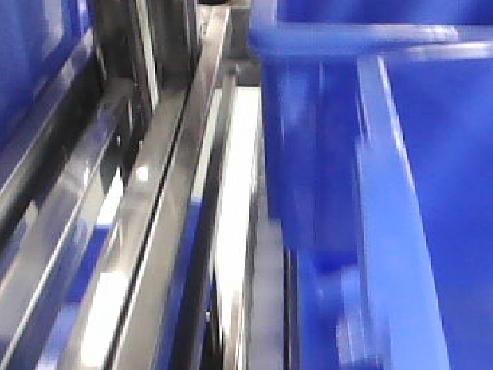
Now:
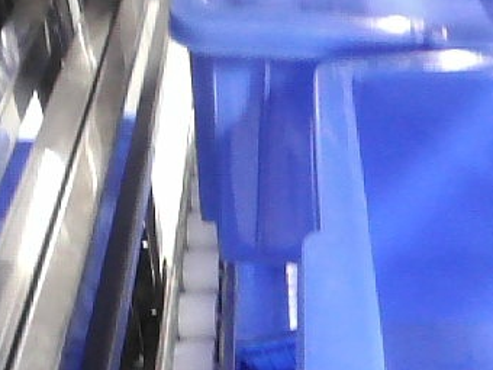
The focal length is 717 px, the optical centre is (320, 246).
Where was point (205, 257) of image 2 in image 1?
[272, 253]
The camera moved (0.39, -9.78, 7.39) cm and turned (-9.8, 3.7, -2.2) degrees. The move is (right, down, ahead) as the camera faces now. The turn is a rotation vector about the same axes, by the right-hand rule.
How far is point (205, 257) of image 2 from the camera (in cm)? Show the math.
Match in image 1: (272, 253)
Lens distortion: small
Corrected for the turn = (272, 253) rotated by (9.8, -3.7, 2.2) degrees = (226, 126)
Parallax in y = 126 - 257 = -131 px
Pixels from centre = 126 - 246 = -120 px
Depth = (focal length * move down - pixels from centre * move ahead) / parallax = (717 * (-9.78) - (-120) * 7.39) / (-131) = (-7012.26 - (-886.8)) / (-131) = -6125.46 / (-131) = 46.8 cm
